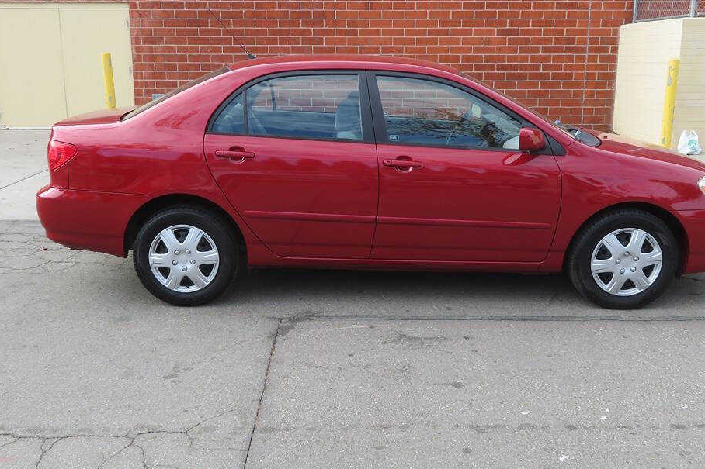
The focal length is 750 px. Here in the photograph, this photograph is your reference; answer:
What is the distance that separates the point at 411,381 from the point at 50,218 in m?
2.57

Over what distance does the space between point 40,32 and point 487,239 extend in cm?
1011

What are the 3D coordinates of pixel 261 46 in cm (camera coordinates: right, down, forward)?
(-148, -304, 1212)

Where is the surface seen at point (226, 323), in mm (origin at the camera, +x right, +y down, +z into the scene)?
(-783, 553, 4705)

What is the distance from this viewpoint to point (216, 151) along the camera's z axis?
4712mm

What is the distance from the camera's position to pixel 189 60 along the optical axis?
12.2 m

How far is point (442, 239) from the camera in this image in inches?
190

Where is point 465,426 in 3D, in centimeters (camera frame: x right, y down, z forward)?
(52, 88, 350)

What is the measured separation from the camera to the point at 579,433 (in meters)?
3.45

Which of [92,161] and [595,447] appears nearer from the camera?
[595,447]

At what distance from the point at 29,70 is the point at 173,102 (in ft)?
29.2

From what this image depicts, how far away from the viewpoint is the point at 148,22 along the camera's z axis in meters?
12.1

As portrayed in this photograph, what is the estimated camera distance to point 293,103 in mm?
4844

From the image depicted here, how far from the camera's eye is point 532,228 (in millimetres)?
4787

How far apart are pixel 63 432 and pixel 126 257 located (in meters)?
2.11

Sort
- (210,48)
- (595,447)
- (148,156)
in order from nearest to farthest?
(595,447)
(148,156)
(210,48)

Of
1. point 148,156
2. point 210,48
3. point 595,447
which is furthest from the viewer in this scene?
point 210,48

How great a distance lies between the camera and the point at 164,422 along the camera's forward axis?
3525 millimetres

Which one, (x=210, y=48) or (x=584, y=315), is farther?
(x=210, y=48)

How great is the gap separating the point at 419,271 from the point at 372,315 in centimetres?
85

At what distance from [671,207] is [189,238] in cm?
305

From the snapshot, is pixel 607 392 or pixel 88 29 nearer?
pixel 607 392

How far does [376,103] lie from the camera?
481 centimetres
